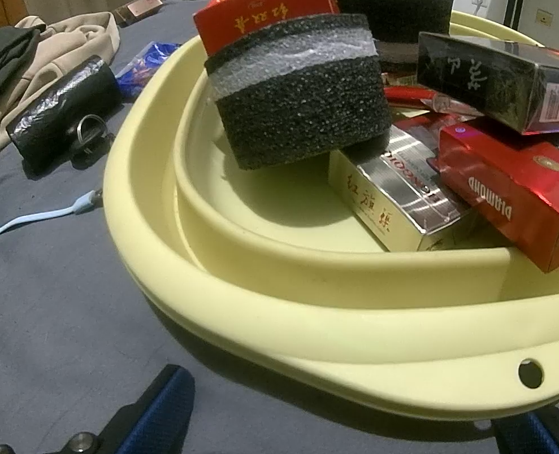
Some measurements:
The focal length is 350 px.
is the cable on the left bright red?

no, it's pale blue

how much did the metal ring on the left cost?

i can't tell its price from a photo.

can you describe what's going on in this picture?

a pale yellow basin sits on a dark grey fabric surface, holding several small boxes and some dark foam-like blocks. to the left there's a shiny black item, a metal ring, a light-coloured cable end and some bunched-up clothing or cloth. parts of the gripper show along the bottom edge.

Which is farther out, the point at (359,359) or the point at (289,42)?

That would be the point at (289,42).

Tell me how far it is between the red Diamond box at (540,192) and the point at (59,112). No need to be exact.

251 mm or so.

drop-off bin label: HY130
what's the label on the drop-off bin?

HY130

